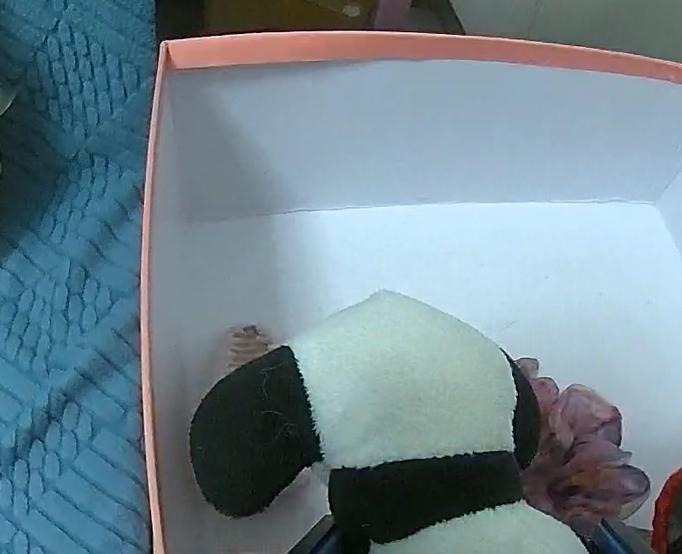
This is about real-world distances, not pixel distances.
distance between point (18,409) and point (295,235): 16.8 centimeters
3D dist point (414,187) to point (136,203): 15.3 centimeters
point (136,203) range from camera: 34.9 centimeters
